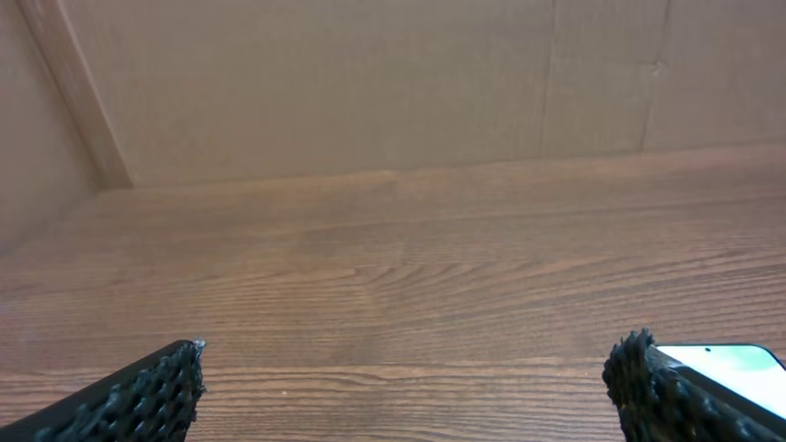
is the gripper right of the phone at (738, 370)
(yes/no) no
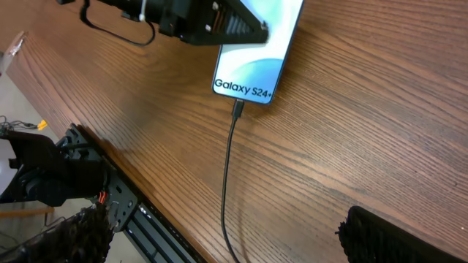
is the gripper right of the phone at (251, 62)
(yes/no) no
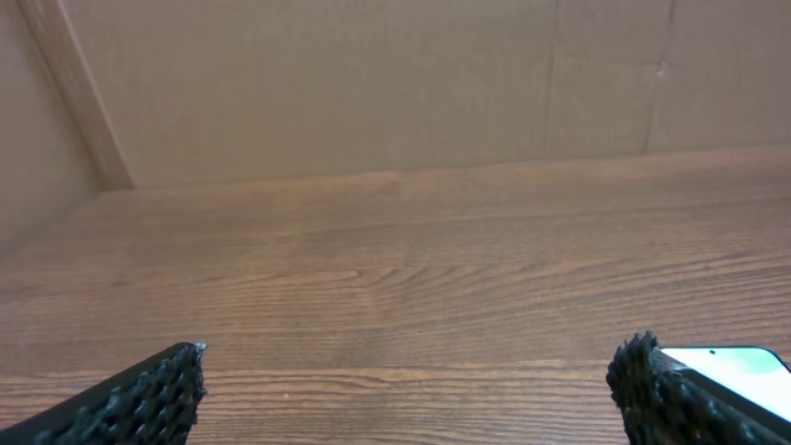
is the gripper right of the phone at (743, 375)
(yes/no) no
